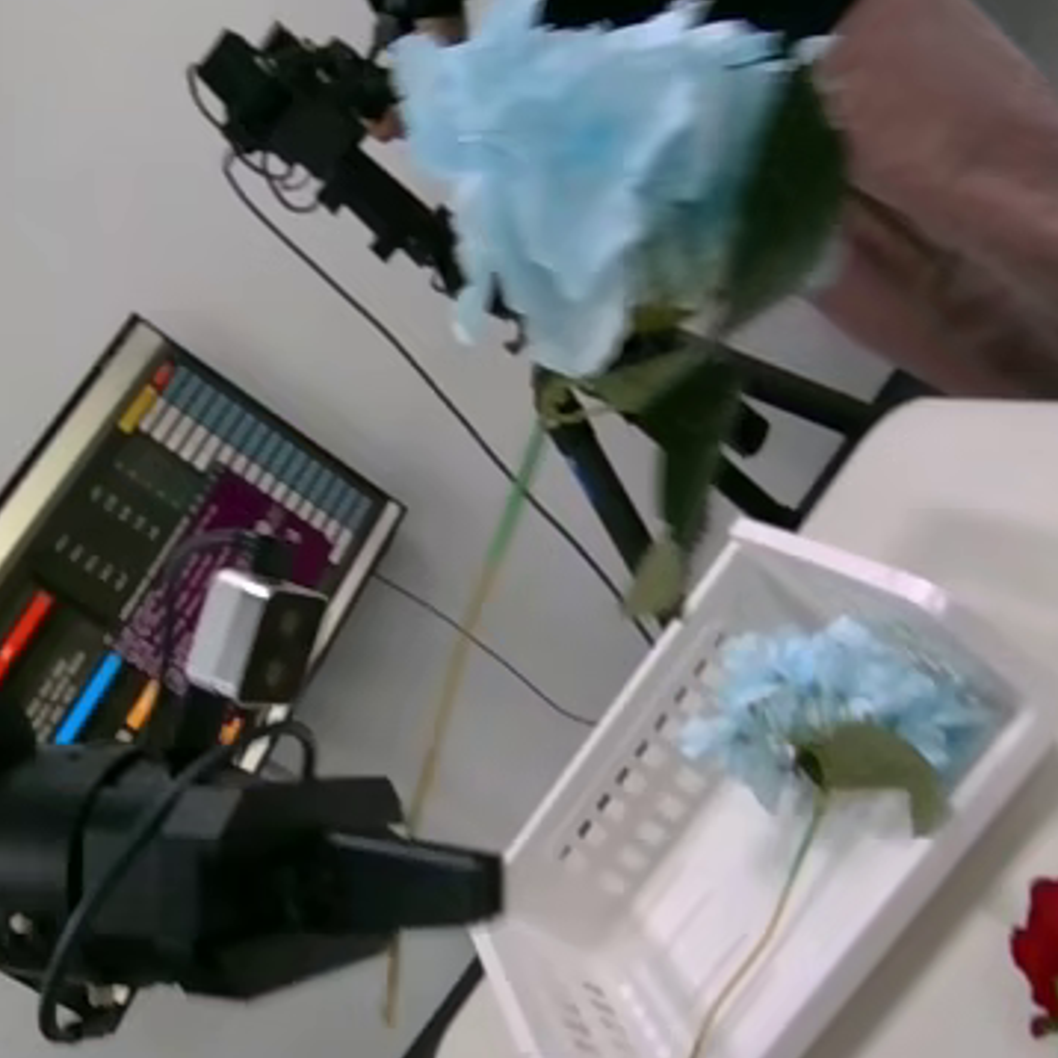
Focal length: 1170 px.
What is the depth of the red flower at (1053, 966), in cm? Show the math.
Real span ≈ 6.4 cm
Opposite edges: (1053, 882), (1053, 1026)
Apparent span = 1026 − 882 = 144 px
Distance = focal length × real span / apparent span = 1170 × 6.4 / 144 = 52.0 cm
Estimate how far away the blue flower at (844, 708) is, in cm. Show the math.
Real span ≈ 18.4 cm
Opposite edges: (679, 730), (972, 691)
Apparent span = √((972 − 679)² + (730 − 691)²) = 296 px
Distance = focal length × real span / apparent span = 1170 × 18.4 / 296 = 72.7 cm
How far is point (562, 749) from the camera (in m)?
2.516
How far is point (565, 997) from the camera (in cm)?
80.8
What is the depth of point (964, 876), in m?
0.655
